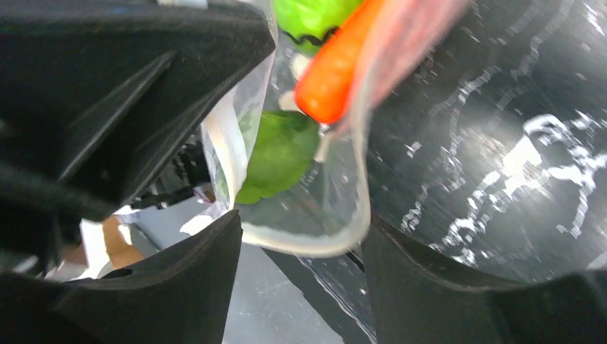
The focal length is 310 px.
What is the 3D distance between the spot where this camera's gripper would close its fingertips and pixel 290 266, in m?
0.328

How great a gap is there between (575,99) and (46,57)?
279 millimetres

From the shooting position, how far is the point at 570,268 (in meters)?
0.236

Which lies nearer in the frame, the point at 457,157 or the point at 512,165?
the point at 512,165

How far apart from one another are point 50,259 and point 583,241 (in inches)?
12.23

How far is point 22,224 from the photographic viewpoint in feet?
0.272

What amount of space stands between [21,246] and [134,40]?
61mm

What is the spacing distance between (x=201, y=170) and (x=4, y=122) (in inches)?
15.04

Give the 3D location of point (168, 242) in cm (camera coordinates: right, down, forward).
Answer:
(-32.3, 16.0, 73.7)

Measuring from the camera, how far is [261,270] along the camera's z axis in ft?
1.673

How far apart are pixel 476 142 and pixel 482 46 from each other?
0.074m

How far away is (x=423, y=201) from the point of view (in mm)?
297

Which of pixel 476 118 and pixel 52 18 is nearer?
pixel 52 18

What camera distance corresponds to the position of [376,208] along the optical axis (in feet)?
1.094

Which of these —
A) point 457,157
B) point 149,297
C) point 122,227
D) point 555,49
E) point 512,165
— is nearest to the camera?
point 149,297

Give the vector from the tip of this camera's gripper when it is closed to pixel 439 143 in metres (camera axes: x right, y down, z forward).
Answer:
(0.121, -0.047, 0.124)

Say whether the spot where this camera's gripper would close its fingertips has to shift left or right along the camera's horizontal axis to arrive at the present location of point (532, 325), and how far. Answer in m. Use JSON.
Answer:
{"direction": "right", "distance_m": 0.033}

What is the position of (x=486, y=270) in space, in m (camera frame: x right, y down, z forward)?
(0.165, 0.086, 0.278)

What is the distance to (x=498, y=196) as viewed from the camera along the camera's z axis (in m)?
0.254

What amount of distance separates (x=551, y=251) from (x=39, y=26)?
31.9 cm

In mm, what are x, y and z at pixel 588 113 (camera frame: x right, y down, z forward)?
(190, -41, 205)

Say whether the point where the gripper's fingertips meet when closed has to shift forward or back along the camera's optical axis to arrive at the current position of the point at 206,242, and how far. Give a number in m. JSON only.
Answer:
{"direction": "back", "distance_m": 0.050}

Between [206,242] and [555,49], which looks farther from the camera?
[555,49]

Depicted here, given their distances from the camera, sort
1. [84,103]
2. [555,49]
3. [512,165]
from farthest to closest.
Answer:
[512,165], [555,49], [84,103]

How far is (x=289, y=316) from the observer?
0.497m

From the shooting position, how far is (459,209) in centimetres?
27.7

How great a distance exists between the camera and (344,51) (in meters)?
0.204
